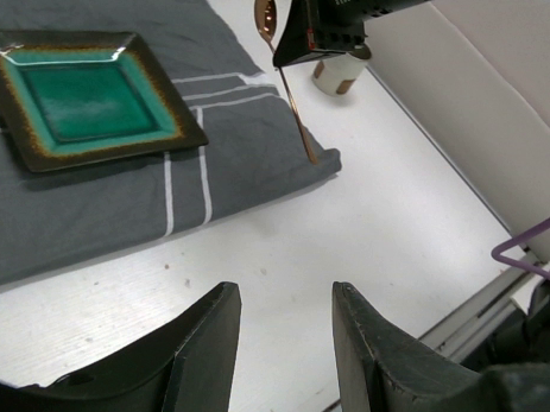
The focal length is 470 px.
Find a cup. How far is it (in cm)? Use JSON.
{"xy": [336, 73], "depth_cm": 75.7}
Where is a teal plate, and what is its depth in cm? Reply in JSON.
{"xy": [82, 96], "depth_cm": 53.8}
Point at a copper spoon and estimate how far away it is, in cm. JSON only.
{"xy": [265, 10], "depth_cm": 47.1}
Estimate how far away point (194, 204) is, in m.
0.523
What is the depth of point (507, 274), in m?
0.734
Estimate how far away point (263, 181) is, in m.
0.594
